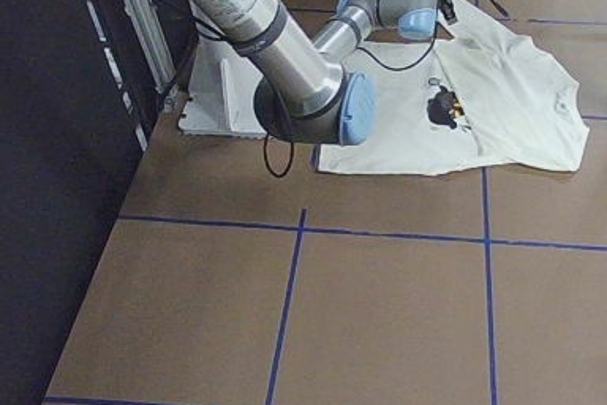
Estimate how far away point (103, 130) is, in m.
1.259
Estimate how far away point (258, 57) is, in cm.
78.9
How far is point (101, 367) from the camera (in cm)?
106.7
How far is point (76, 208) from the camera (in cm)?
117.1
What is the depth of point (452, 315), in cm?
113.3
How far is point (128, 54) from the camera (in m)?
1.342
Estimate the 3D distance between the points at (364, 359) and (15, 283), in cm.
61.7
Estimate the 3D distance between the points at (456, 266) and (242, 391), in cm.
48.3
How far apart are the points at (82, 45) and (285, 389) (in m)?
0.775
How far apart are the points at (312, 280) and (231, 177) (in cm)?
34.4
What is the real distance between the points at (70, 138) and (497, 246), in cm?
87.7
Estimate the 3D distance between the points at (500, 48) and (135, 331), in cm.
117.7
